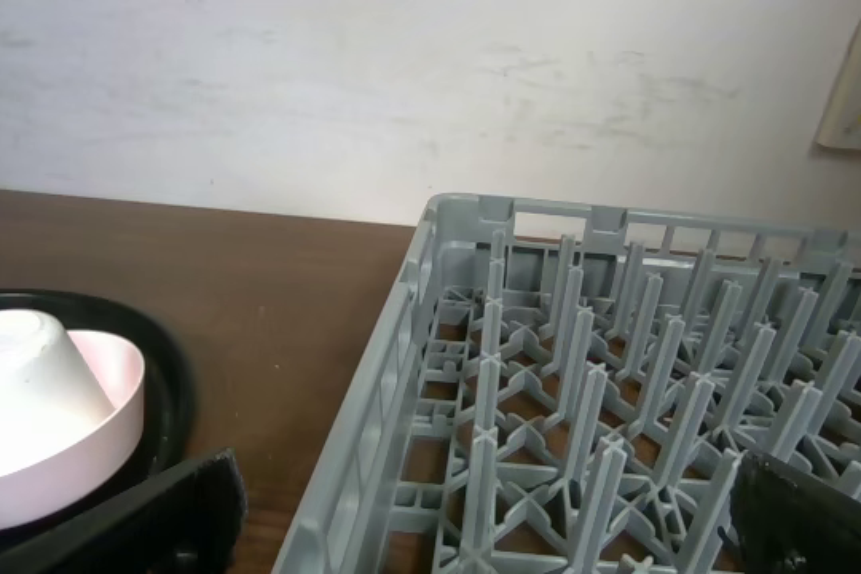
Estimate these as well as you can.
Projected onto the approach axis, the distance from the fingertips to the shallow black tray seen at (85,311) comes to 277 mm.
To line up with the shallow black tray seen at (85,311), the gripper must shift left.
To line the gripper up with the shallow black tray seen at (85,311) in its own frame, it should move 312 mm left and 112 mm down.
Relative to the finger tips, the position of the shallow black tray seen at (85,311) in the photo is higher.
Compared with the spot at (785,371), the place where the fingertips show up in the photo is lower.
